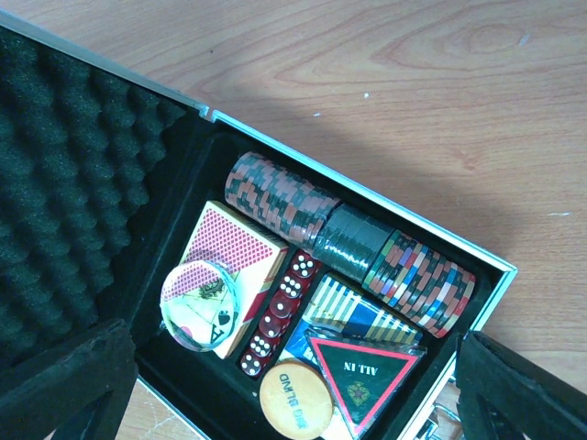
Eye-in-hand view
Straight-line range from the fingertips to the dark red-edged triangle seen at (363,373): 12.4 centimetres.
